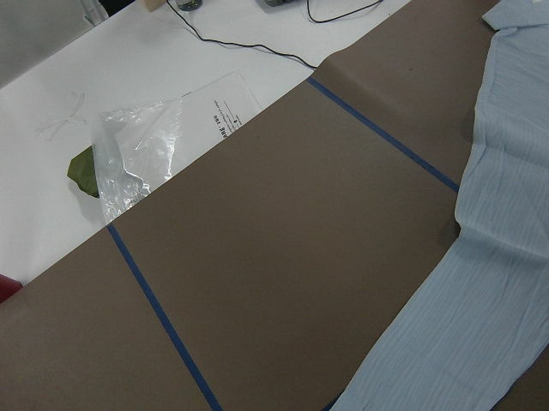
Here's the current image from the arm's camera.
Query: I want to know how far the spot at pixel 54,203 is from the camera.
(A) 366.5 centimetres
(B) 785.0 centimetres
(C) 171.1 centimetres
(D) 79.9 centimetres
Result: D
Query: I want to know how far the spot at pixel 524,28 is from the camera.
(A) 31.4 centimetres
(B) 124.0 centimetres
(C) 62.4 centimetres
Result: C
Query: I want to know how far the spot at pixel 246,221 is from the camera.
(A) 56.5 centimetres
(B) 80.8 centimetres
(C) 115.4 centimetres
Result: A
